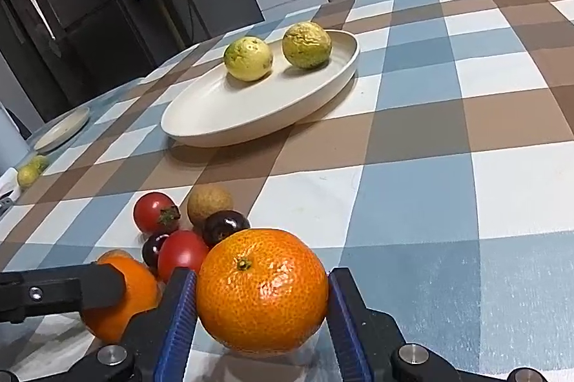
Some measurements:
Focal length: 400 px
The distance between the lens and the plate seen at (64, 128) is 104.2 cm.
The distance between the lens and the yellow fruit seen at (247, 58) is 39.2 cm.
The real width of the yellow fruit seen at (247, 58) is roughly 5.0 cm.
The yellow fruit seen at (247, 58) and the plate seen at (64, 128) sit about 85.5 cm from each other.
